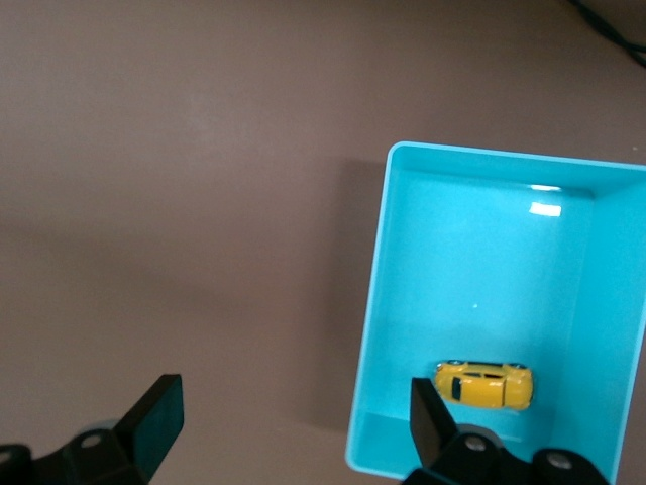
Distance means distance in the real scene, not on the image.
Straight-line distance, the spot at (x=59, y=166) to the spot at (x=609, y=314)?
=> 26.5 in
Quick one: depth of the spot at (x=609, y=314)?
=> 14.7 in
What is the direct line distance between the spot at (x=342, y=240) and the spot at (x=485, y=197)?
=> 6.7 in
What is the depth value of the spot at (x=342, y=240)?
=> 18.6 in
